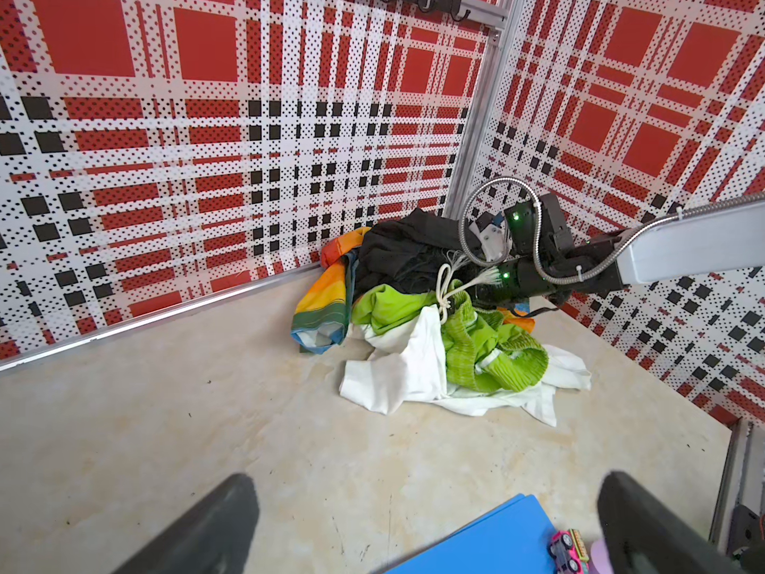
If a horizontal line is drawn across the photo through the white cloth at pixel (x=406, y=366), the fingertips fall below it.
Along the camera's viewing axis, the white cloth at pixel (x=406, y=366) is 496mm out.
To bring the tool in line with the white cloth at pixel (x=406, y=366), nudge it left.
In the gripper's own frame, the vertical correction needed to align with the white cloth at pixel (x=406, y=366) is 223mm down.
